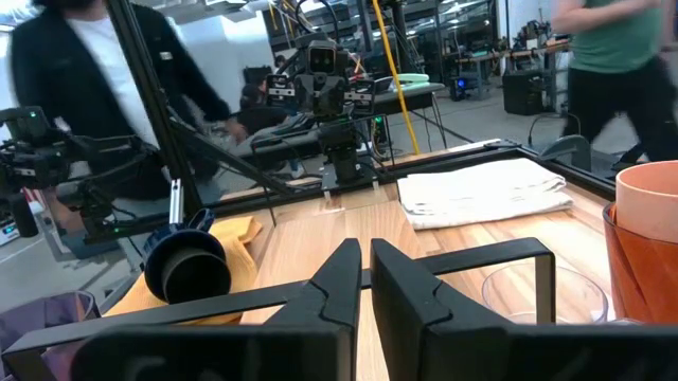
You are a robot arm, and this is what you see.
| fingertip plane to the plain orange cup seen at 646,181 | 5 in |
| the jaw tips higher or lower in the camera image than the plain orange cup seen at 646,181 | lower |
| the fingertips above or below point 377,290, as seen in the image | above |
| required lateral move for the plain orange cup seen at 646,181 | right |
